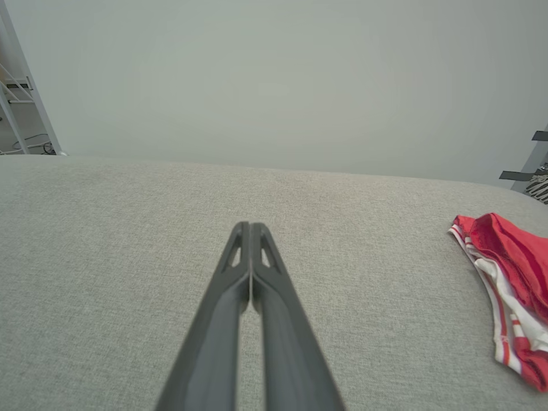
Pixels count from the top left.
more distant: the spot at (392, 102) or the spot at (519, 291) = The spot at (392, 102).
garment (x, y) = (539, 291)
